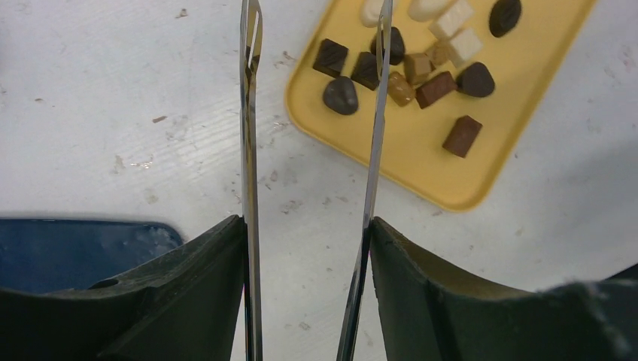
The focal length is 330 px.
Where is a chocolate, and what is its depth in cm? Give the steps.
Location: (463, 133)
Edges: (452, 152), (472, 118)
Span in the image = √((472 − 452)² + (152 − 118)²) = 39 px
Actual span ≈ 3.6 cm
Distance from the camera = focal length × actual span / span in the image = 330 × 3.6 / 39 = 30.5 cm
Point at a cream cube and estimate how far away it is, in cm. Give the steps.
Location: (466, 44)
Edges: (454, 36), (471, 57)
Span in the image = √((471 − 454)² + (57 − 36)²) = 27 px
Actual span ≈ 2.5 cm
Distance from the camera = focal length × actual span / span in the image = 330 × 2.5 / 27 = 30.6 cm
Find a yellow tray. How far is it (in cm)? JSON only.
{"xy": [451, 180], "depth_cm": 32.4}
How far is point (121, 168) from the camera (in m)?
0.286
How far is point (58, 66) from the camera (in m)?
0.270
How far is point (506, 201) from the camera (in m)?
0.336
